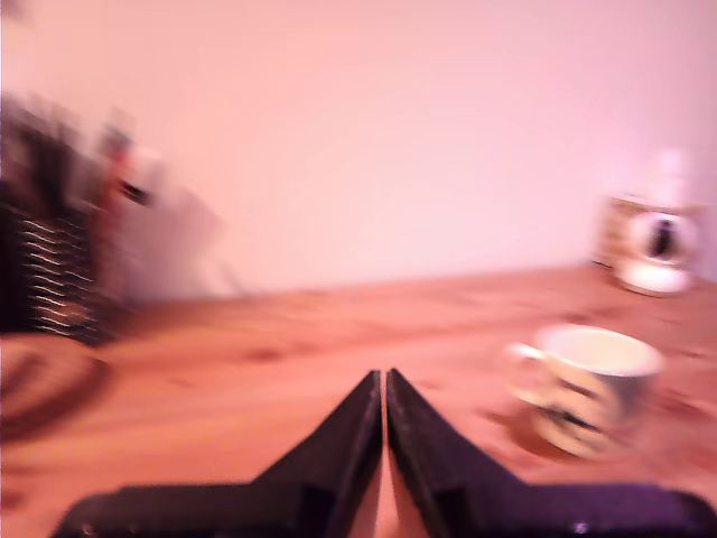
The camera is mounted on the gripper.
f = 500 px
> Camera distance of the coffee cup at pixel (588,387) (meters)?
0.384m
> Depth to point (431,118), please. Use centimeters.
74.6cm
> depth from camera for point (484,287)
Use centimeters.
77.7cm
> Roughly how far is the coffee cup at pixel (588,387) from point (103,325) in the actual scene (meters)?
0.540m
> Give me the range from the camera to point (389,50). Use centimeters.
68.6cm
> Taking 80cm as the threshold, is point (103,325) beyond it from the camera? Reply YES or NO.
NO
